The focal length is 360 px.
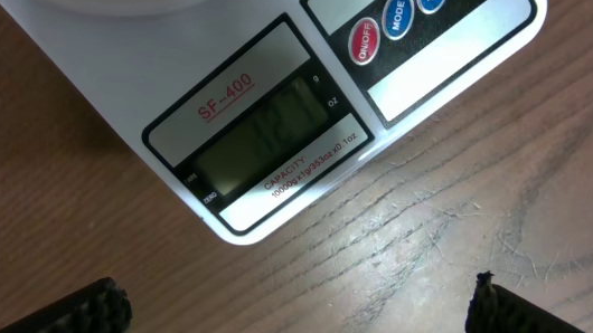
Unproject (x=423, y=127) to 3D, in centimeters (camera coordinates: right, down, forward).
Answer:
(5.5, -1.7, 15.6)

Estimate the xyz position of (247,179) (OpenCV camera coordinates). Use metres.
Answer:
(-0.019, 0.005, 0.141)

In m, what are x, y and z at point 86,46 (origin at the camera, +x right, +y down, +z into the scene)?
(-0.071, -0.041, 0.124)

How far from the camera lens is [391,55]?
131 mm

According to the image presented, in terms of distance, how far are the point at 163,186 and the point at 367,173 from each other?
0.09 metres

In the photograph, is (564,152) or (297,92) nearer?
(297,92)

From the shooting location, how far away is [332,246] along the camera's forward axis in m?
0.17

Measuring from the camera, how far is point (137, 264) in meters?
0.17

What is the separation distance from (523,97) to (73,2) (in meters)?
0.17

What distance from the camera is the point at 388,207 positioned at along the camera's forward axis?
0.16m

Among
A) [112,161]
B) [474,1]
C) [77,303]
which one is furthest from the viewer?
[112,161]

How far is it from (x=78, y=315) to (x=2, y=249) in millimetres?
124

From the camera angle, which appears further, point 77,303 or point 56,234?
point 56,234

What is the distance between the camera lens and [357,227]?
16.5cm

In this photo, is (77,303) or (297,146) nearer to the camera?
(77,303)

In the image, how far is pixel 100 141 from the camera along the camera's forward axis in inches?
6.11

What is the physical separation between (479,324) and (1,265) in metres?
0.20

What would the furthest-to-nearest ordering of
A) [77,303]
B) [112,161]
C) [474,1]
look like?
1. [112,161]
2. [474,1]
3. [77,303]

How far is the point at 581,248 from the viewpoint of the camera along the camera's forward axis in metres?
0.17

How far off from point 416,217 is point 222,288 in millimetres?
97

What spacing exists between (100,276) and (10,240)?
4.2cm

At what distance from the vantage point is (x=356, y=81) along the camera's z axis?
133 millimetres

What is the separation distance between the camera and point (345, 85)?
133mm
